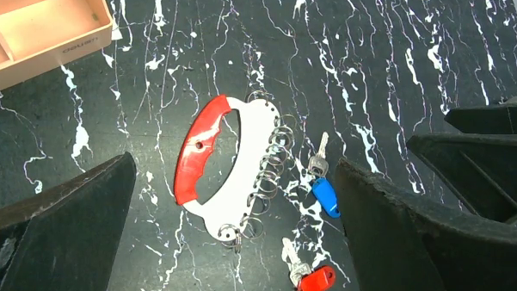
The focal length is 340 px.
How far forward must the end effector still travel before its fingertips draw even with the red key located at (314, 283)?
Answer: 1.5 cm.
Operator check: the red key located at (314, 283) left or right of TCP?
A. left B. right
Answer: B
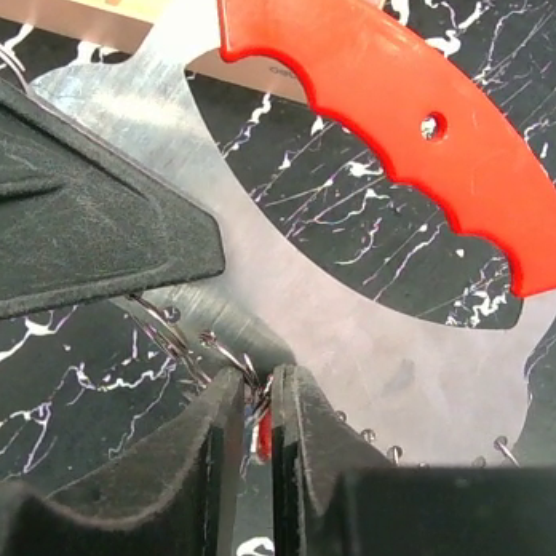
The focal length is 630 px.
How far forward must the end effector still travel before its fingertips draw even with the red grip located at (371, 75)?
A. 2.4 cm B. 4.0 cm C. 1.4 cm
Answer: B
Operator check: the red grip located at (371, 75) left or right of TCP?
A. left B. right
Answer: B
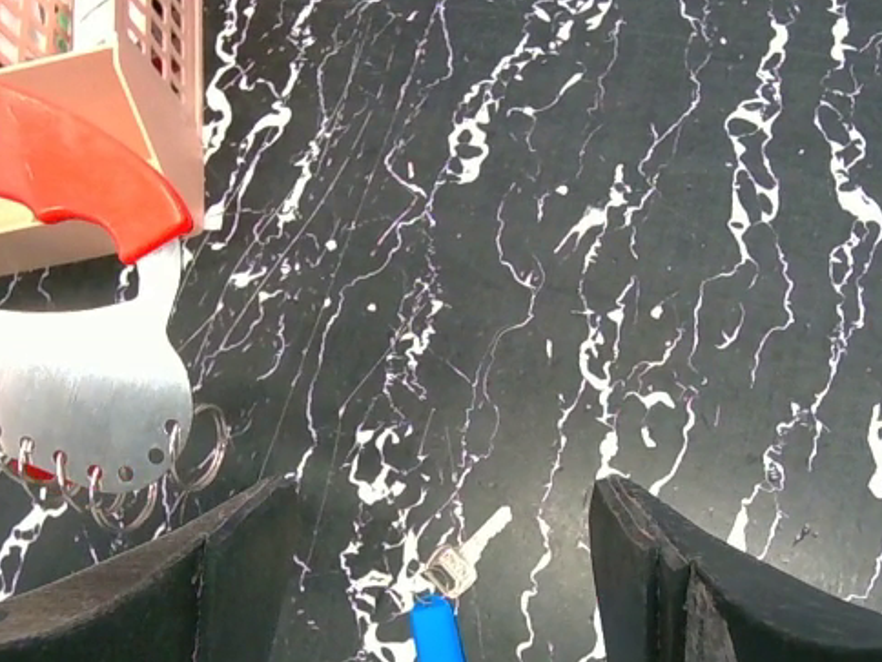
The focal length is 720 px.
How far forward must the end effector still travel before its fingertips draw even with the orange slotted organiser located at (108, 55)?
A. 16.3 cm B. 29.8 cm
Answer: B
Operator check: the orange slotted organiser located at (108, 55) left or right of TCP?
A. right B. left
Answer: B
